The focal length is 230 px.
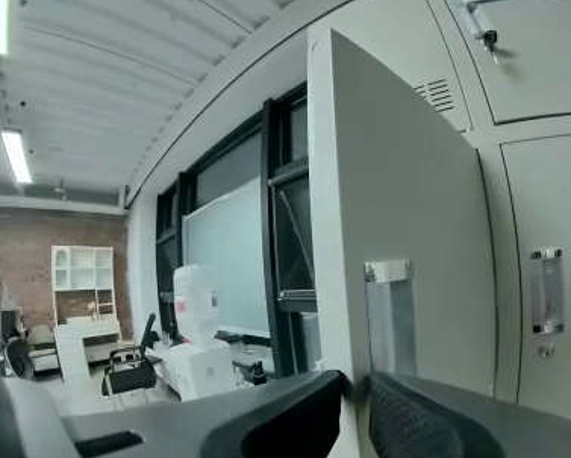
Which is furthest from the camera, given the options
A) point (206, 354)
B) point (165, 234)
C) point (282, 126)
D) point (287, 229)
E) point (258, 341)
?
point (165, 234)

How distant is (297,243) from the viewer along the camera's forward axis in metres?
1.646

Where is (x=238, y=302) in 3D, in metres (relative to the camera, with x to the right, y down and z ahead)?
(-0.415, 0.605, 1.936)

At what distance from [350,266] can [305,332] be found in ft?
5.411

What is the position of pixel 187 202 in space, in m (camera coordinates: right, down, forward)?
(-1.249, -0.344, 3.005)

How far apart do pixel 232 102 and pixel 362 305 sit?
2.185m

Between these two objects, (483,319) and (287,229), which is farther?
(287,229)

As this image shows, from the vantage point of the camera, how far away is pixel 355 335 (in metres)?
0.098

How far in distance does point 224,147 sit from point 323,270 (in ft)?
8.515

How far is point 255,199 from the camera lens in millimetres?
1898

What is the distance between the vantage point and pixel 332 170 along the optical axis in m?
0.116

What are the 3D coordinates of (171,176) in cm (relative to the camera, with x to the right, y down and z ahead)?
(-155.4, -71.5, 318.7)

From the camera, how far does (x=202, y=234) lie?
2556 mm

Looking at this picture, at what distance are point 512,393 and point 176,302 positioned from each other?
1.569 m

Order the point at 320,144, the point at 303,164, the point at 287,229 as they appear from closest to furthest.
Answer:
1. the point at 320,144
2. the point at 303,164
3. the point at 287,229

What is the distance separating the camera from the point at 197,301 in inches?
53.69

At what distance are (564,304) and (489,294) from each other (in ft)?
0.339

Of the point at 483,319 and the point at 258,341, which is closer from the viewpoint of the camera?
the point at 483,319

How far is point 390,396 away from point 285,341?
155.1 centimetres

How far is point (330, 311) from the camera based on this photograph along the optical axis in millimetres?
106

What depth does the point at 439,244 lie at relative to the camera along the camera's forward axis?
0.431ft

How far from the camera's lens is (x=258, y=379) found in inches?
58.58

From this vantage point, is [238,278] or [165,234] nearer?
[238,278]
